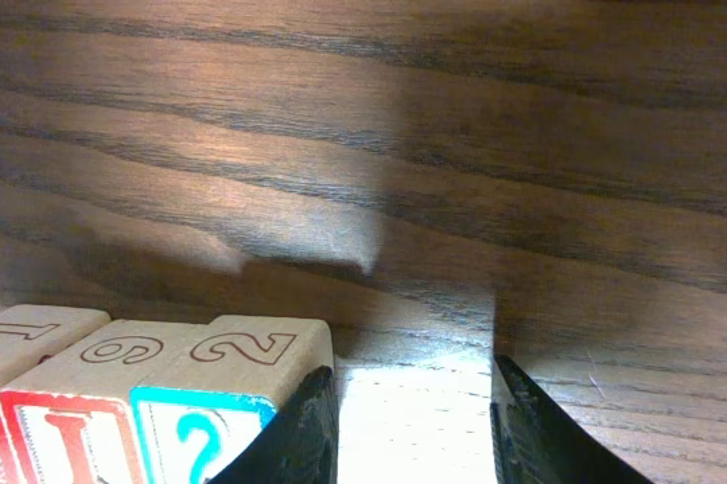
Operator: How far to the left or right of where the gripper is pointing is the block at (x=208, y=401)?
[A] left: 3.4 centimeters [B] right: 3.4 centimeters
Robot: A
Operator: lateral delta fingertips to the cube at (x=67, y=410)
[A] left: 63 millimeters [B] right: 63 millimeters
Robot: A
